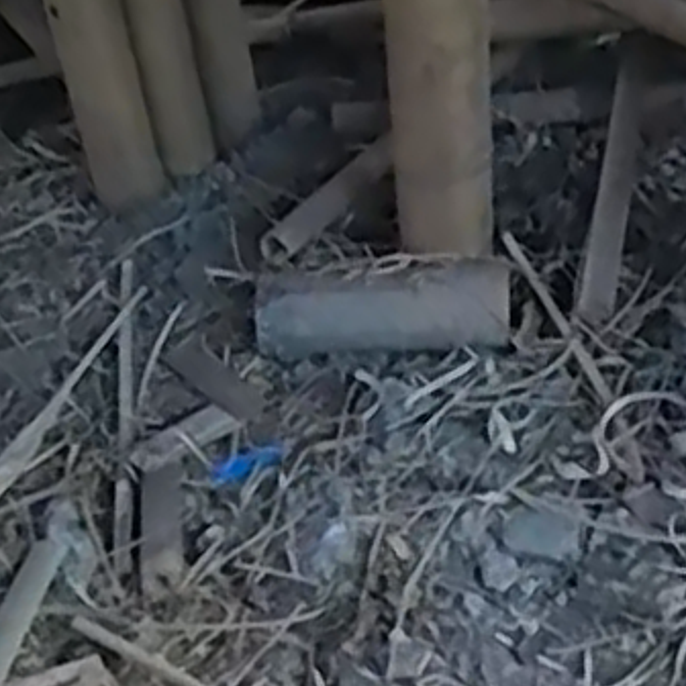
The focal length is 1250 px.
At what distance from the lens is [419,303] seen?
1.258 meters

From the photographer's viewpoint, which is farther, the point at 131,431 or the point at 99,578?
the point at 131,431

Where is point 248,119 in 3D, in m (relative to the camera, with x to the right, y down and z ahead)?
(-0.125, -0.295, 1.649)

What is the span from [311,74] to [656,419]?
76.0 cm

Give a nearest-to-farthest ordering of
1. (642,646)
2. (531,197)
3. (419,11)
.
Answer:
1. (642,646)
2. (419,11)
3. (531,197)

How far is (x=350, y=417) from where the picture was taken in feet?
3.980

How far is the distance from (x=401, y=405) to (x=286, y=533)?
187 millimetres

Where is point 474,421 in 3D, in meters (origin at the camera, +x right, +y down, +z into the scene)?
(0.127, 0.075, 1.203)

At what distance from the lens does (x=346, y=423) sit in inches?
47.48

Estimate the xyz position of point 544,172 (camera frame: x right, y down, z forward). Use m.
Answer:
(0.238, -0.202, 1.469)

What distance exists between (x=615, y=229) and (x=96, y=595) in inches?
24.98

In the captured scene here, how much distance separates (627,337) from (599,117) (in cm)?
42.4

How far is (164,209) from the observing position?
150.8 cm

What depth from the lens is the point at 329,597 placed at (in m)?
1.062

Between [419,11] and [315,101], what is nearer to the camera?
[419,11]

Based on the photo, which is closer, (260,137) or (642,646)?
(642,646)

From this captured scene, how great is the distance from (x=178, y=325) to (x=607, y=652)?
575 mm

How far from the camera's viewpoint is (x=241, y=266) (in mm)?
1315

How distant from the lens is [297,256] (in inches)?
52.21

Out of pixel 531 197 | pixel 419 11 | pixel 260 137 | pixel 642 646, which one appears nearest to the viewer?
pixel 642 646

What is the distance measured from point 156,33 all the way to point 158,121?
11.8 centimetres

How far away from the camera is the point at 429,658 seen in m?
1.029

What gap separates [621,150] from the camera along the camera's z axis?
1416 millimetres
